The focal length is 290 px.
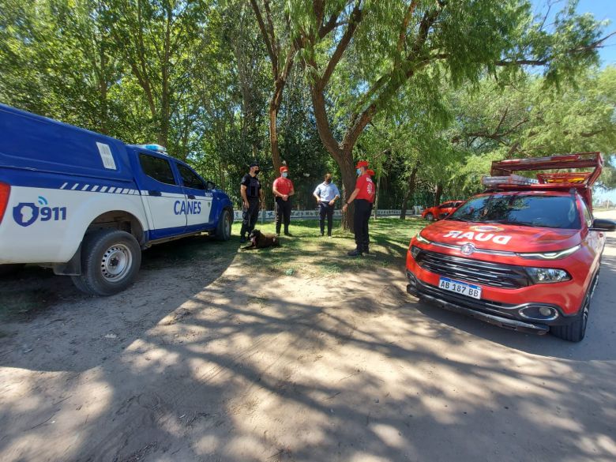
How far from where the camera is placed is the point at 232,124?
13883 mm

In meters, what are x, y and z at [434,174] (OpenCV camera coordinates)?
(6.75, -3.03, 15.62)

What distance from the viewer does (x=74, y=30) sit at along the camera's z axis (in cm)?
1045

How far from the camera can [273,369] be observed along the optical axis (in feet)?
8.28

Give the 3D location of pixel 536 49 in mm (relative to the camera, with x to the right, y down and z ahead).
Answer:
(5304, -4214, 6801)

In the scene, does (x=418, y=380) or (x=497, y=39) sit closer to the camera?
(x=418, y=380)

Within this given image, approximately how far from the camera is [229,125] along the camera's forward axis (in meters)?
14.4

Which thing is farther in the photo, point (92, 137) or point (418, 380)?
point (92, 137)

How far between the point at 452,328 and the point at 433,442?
1.76m

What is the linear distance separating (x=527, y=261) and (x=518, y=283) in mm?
243

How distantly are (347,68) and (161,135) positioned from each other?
8.06m

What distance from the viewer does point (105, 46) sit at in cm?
1066

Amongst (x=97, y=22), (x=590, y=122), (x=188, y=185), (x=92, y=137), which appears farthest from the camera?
(x=590, y=122)

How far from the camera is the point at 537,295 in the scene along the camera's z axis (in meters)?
2.78

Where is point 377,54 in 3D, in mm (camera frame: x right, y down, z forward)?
(1577, -4020, 6691)

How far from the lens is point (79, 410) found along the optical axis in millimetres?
2002

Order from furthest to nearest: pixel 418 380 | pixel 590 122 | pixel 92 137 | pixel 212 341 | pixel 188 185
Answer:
pixel 590 122
pixel 188 185
pixel 92 137
pixel 212 341
pixel 418 380

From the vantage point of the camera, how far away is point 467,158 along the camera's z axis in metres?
16.8

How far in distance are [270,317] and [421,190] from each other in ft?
89.3

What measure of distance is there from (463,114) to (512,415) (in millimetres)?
18649

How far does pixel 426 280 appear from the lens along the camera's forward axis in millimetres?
3525

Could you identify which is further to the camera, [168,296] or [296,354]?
[168,296]

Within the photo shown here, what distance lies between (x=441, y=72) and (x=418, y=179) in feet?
52.8
